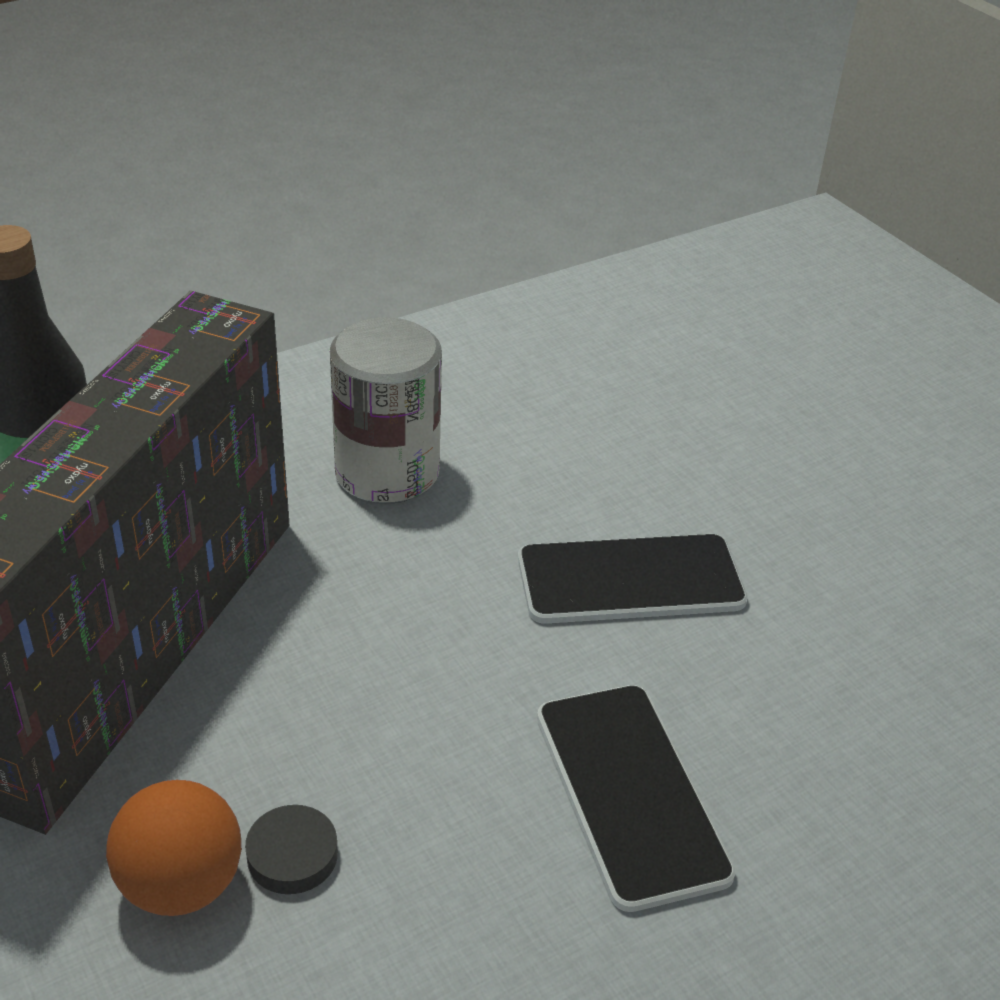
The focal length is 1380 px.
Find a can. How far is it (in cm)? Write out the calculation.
Location: (386, 409)
Edges: (386, 317), (386, 503)
Apparent size = 503 − 317 = 186 px
True size ≈ 12.7 cm
Depth = focal length × true size ÷ apparent size = 1380 × 12.7 ÷ 186 = 94.2 cm
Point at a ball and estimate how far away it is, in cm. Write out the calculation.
Location: (174, 847)
Edges: (124, 896), (223, 798)
Apparent size = √((223 − 124)² + (896 − 798)²) = 139 px
True size ≈ 6.5 cm
Depth = focal length × true size ÷ apparent size = 1380 × 6.5 ÷ 139 = 64.5 cm
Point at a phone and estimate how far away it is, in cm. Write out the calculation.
Location: (630, 578)
Edges: (523, 584), (737, 571)
Apparent size = √((737 − 523)² + (584 − 571)²) = 214 px
True size ≈ 14.2 cm
Depth = focal length × true size ÷ apparent size = 1380 × 14.2 ÷ 214 = 91.6 cm
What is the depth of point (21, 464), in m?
0.707
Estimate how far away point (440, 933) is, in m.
0.706
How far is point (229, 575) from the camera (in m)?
0.867
